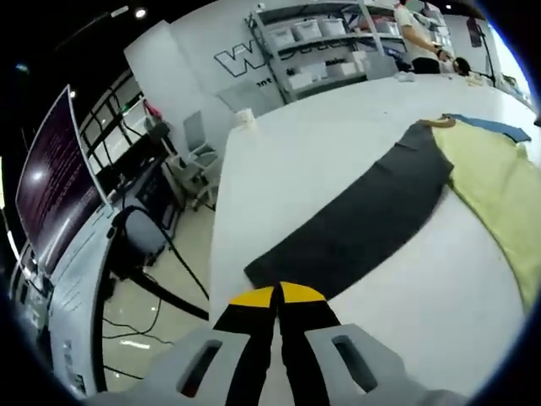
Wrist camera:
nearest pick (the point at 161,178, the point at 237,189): the point at 237,189
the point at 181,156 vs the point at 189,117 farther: the point at 181,156
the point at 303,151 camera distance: 38 centimetres
